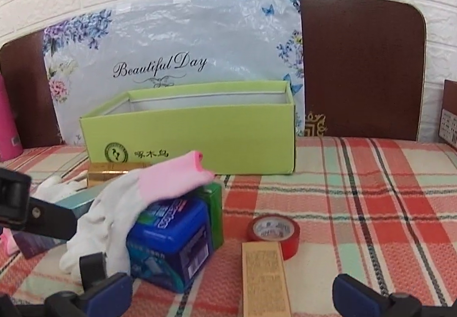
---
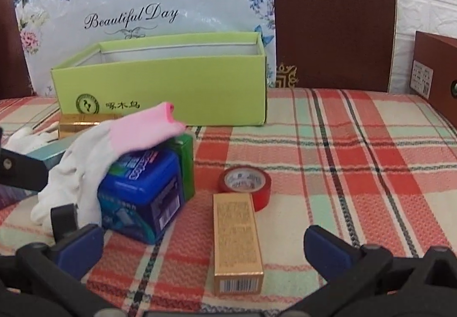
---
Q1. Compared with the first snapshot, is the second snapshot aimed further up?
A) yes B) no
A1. B) no

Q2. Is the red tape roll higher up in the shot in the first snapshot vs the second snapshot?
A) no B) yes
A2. A) no

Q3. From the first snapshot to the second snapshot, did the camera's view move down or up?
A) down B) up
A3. A) down

